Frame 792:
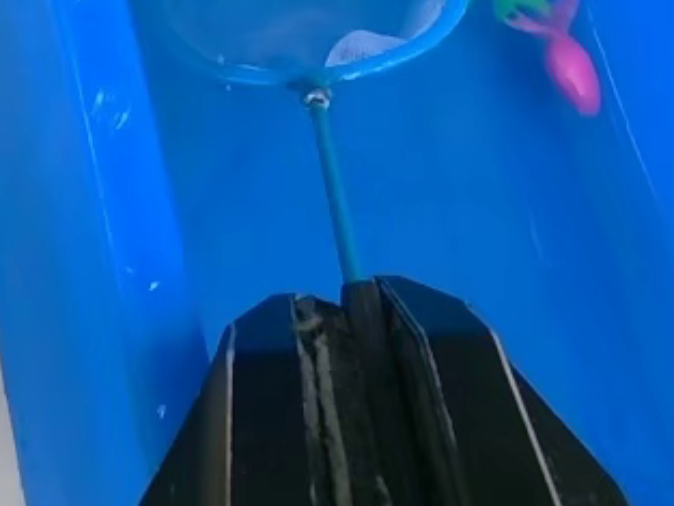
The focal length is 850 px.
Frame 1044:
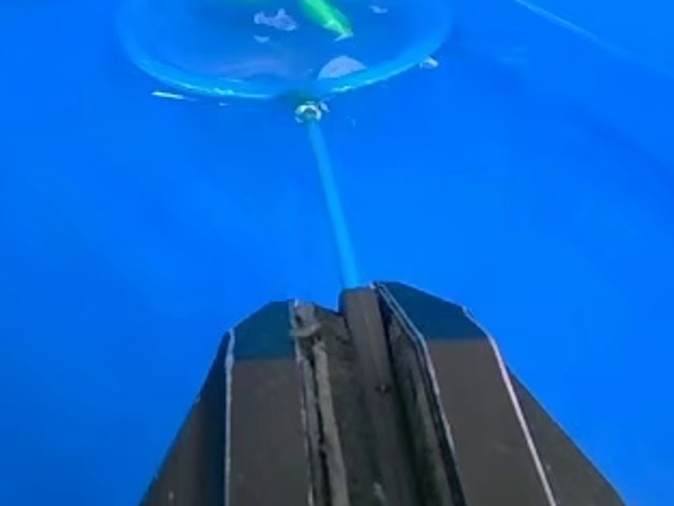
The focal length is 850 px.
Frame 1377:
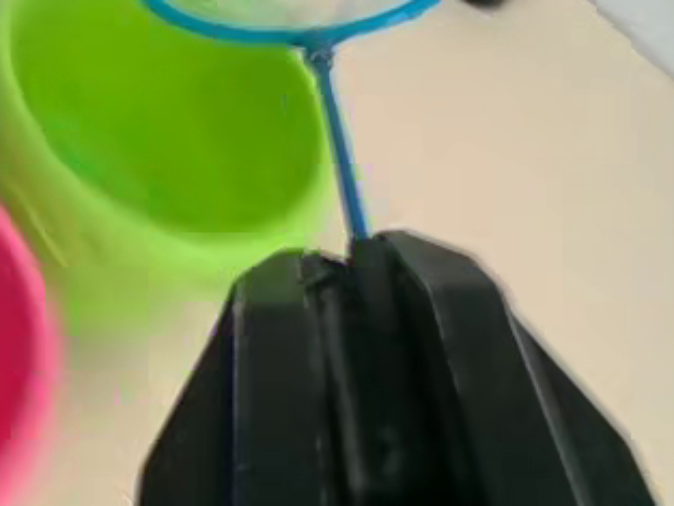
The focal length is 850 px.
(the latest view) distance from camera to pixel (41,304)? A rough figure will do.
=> About 192 mm.
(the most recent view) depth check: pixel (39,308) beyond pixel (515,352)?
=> Yes.
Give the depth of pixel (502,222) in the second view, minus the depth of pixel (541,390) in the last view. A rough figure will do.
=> 112 mm.
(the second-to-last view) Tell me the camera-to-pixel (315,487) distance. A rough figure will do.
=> About 62 mm.
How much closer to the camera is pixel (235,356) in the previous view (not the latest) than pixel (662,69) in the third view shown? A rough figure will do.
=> 599 mm.
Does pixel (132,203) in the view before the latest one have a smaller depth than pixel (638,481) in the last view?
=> No.
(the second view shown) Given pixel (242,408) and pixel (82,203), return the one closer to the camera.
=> Pixel (242,408).
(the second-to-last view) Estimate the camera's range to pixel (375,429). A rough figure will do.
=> About 70 mm.
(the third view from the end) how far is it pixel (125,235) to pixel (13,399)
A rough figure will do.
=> About 69 mm.
